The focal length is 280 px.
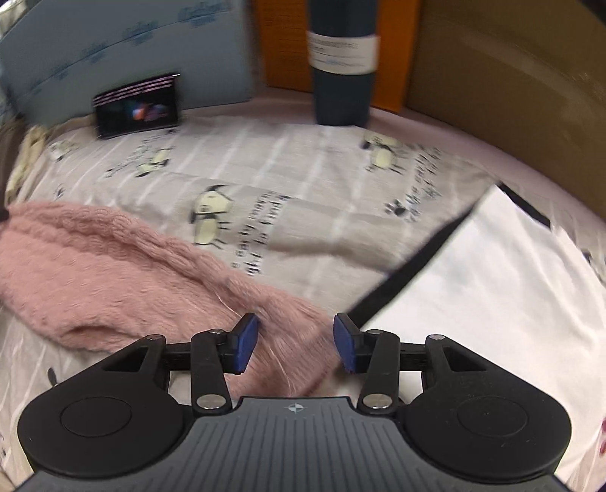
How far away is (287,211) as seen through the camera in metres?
0.207

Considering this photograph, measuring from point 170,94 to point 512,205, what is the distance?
15.97 inches

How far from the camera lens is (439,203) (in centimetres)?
22.6

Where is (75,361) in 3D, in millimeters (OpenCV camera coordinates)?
(-183, 92, 173)

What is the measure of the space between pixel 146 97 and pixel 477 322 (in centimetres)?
43.6

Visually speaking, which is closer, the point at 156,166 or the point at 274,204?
the point at 274,204

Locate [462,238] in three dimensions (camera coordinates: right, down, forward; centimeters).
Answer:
(12.6, -1.1, 18.4)

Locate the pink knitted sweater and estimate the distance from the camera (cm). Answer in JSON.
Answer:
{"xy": [95, 273], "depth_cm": 18.6}

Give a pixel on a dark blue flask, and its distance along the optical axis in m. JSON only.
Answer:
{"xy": [343, 57], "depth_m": 0.205}

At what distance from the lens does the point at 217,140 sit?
0.295 meters

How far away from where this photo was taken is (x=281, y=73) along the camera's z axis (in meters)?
0.329

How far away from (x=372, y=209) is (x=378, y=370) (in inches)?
7.07

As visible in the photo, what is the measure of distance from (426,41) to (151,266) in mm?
341

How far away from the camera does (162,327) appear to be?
0.504ft

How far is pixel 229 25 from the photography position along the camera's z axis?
0.782ft

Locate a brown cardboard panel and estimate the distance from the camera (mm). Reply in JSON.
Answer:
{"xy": [492, 76], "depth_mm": 203}

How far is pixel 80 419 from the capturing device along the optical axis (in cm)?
4.0

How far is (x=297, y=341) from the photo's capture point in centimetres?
14.4

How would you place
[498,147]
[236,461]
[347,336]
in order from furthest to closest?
[498,147] → [347,336] → [236,461]
